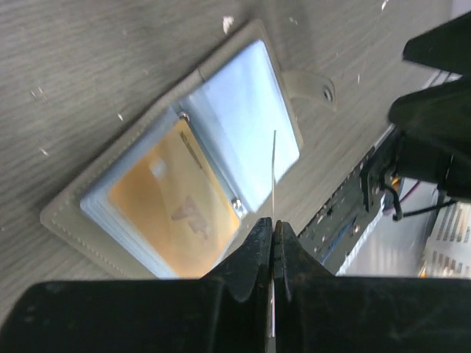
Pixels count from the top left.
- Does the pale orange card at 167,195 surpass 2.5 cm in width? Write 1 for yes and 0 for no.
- 1
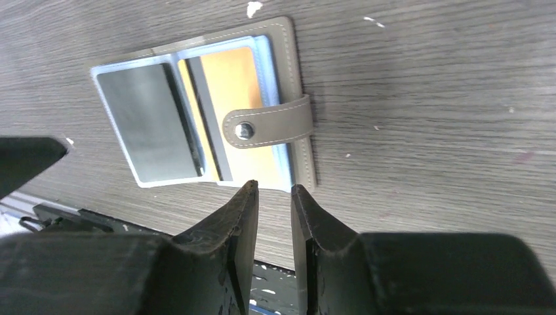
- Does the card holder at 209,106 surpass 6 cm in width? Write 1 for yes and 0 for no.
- 1
